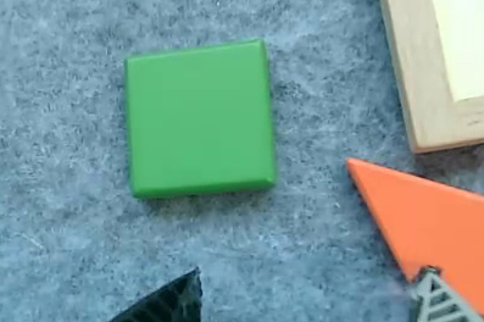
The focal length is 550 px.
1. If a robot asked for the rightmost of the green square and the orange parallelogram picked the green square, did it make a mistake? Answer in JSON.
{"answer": "yes"}
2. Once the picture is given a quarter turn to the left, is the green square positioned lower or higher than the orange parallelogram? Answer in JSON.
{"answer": "lower"}
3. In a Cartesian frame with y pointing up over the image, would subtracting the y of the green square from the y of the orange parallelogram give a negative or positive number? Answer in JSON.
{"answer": "negative"}
